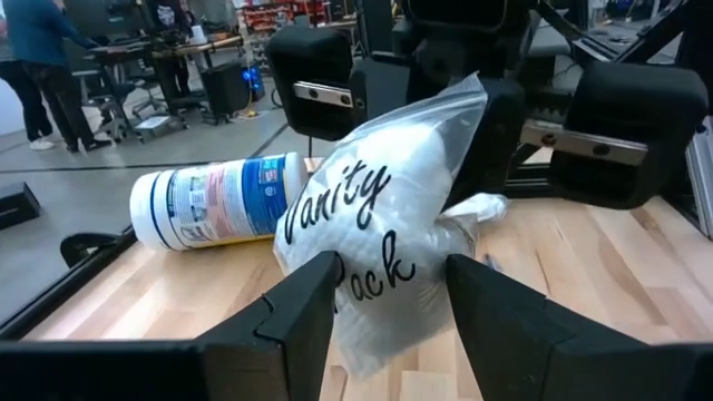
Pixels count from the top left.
Point column 188, row 18 is how far from the camera? Roughly is fine. approximately 4.1 metres
What's the as-the-crow-flies distance from point column 432, row 238 to point column 554, row 222? Roughly is fine. approximately 0.4 metres
Which one is closer to the lens, point column 554, row 222 or point column 250, row 33, in this image? point column 554, row 222
need distance point column 653, row 226 to point column 188, row 18
Roughly is fine. approximately 4.8 metres
Estimate the distance between the camera and point column 653, row 226. Roughly is fine. approximately 0.4 metres
